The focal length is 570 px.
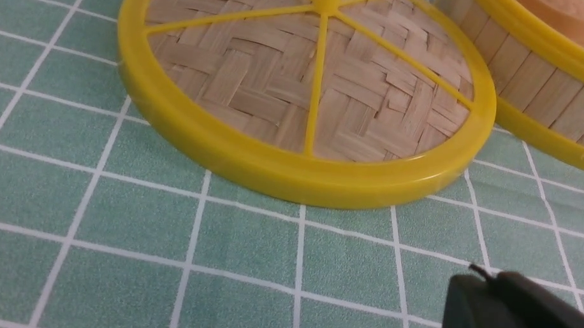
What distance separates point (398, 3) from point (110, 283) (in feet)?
0.827

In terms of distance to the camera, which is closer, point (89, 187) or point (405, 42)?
point (89, 187)

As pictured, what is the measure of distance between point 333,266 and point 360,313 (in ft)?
0.076

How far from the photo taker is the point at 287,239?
254mm

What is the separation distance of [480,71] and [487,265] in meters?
0.125

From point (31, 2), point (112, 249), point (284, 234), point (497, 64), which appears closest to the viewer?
point (112, 249)

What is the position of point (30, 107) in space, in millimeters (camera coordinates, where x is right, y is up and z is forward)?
(-120, 26, 261)

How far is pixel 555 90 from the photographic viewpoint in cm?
34.4

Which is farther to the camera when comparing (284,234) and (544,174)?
(544,174)

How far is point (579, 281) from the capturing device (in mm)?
294

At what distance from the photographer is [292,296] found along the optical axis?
9.19 inches

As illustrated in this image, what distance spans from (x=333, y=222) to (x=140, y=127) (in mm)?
103

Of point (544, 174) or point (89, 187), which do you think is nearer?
point (89, 187)

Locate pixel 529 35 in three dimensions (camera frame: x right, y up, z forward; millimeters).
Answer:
(136, 74, 341)

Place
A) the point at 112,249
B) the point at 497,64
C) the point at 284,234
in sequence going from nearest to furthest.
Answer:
the point at 112,249, the point at 284,234, the point at 497,64

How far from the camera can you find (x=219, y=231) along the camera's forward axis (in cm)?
24.5

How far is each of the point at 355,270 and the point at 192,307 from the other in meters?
0.076

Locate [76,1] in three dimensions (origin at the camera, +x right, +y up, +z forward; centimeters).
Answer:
(-12.4, 9.4, 32.8)

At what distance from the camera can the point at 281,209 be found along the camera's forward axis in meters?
0.266

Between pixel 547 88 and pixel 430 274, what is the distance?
15.1 centimetres

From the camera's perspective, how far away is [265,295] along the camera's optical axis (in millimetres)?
229

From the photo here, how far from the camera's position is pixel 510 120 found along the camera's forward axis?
0.367 meters

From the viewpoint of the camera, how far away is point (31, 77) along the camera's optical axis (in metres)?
0.275
